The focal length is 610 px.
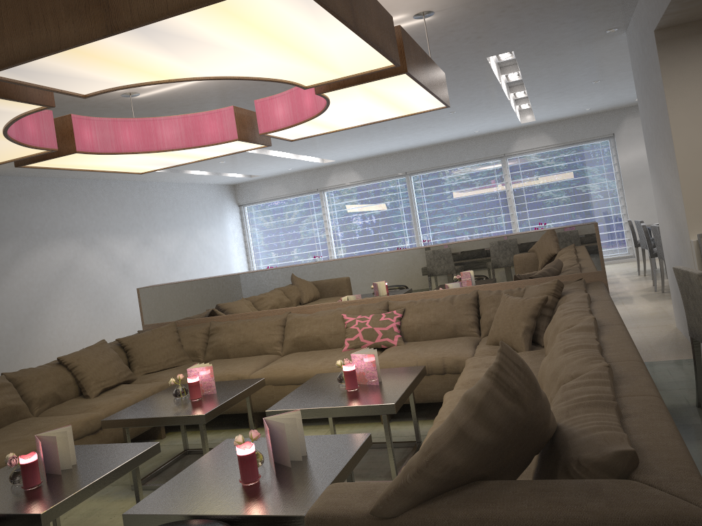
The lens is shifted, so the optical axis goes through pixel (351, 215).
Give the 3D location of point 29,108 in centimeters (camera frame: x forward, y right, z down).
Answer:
(246, -131, -43)

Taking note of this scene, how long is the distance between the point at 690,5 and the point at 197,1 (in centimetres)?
301

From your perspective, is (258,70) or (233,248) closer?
(258,70)

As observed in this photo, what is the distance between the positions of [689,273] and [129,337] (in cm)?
377

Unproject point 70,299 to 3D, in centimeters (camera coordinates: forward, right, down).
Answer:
(783, -363, 109)

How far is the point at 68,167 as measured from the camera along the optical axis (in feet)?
12.9

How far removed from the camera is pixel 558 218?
409 inches

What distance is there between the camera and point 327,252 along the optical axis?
38.8 feet

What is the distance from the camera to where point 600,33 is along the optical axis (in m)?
5.02

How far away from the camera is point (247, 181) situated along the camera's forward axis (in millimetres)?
11910

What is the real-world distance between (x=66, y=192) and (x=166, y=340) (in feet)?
14.3

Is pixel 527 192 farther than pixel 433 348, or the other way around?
pixel 527 192

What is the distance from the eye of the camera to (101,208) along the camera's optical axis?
28.3 ft

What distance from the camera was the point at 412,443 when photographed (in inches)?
129

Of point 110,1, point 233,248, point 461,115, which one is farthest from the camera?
point 233,248

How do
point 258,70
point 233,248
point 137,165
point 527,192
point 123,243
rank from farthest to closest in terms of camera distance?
1. point 233,248
2. point 527,192
3. point 123,243
4. point 137,165
5. point 258,70

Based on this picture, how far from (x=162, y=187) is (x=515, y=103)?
228 inches

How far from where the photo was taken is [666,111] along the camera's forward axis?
3.93 metres

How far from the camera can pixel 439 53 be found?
4847 mm

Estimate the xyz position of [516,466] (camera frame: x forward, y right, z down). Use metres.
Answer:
(1.42, 0.39, 0.59)

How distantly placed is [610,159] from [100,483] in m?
9.59

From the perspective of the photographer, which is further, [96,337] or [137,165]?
[96,337]

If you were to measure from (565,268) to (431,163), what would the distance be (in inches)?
273
